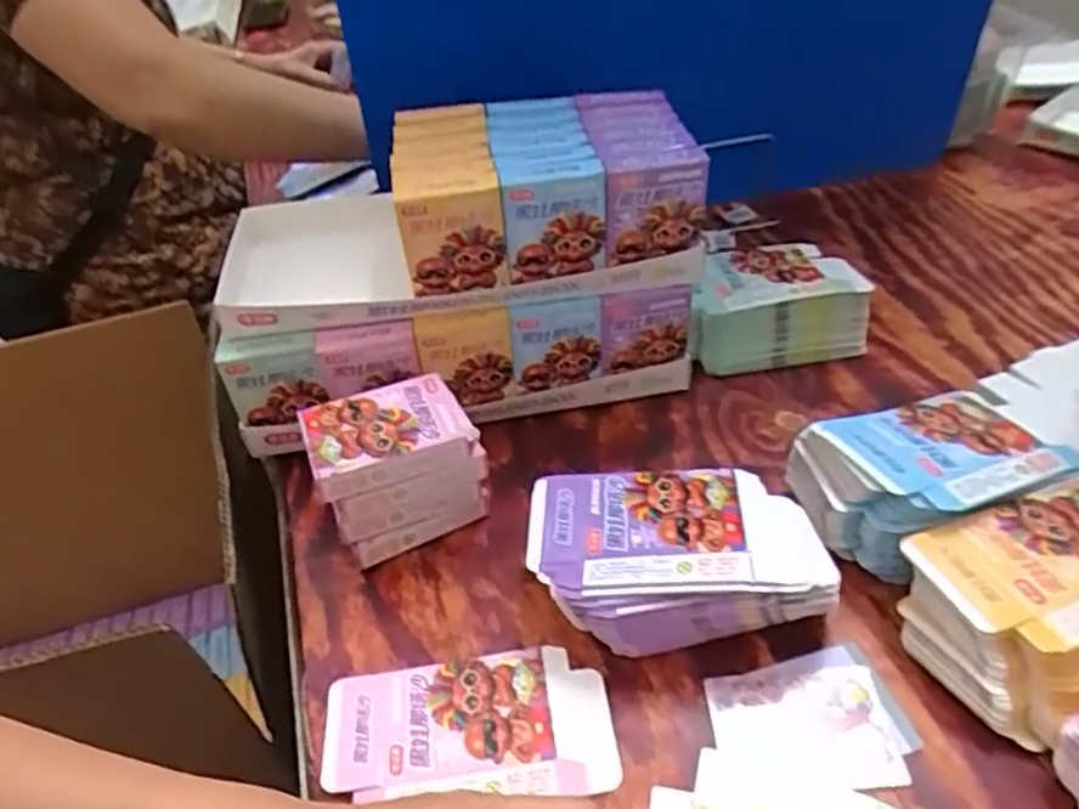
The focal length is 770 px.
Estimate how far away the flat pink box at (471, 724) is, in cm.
41.1
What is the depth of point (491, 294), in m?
0.505
